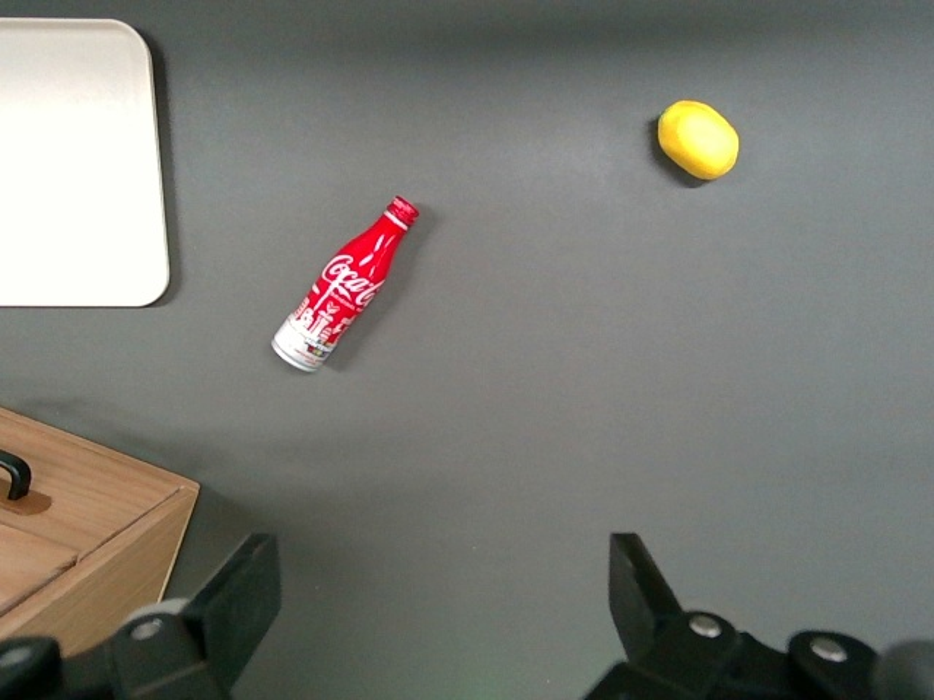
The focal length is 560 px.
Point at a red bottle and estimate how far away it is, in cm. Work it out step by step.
Position in the image: (345, 286)
Endpoints: (287, 364), (409, 203)
Apparent size = √((409 − 287)² + (364 − 203)²) = 202 px
Actual size ≈ 19.8 cm
Distance from the camera = focal length × actual size / apparent size = 560 × 19.8 / 202 = 54.9 cm
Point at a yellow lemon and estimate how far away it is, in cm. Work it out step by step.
Position in the image: (698, 139)
Endpoints: (663, 111), (732, 166)
Apparent size = √((732 − 663)² + (166 − 111)²) = 88 px
Actual size ≈ 8.6 cm
Distance from the camera = focal length × actual size / apparent size = 560 × 8.6 / 88 = 54.7 cm
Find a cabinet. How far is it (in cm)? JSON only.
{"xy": [89, 533], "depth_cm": 47.0}
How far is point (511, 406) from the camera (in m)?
0.597
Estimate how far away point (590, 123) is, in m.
0.552
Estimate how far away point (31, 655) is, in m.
0.091
